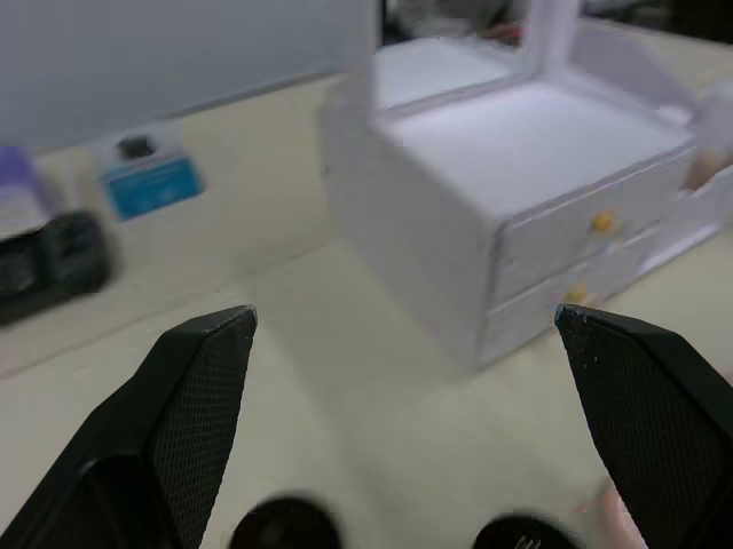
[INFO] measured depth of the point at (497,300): 0.25 m
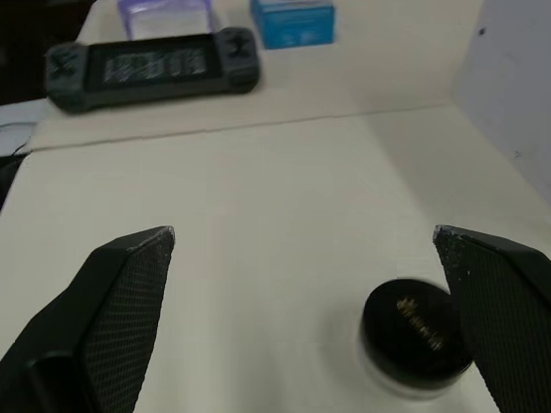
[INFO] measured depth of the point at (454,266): 0.09 m
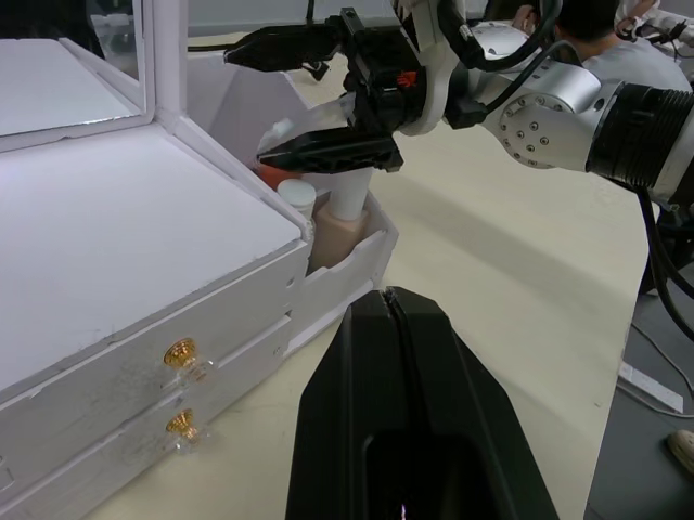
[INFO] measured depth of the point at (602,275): 0.46 m
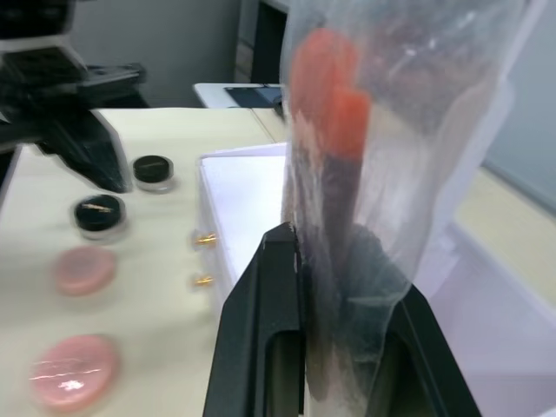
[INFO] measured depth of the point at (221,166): 0.31 m
